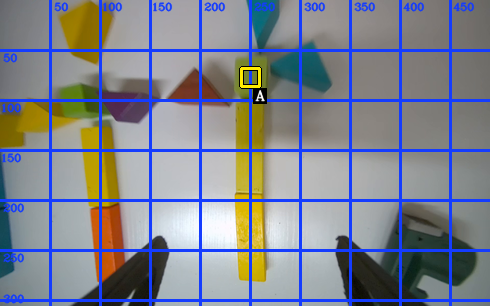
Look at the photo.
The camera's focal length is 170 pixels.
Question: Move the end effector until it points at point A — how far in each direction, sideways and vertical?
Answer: Right 0.1 cm, up 7.3 cm

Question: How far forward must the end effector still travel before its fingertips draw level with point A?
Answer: 11.6 cm

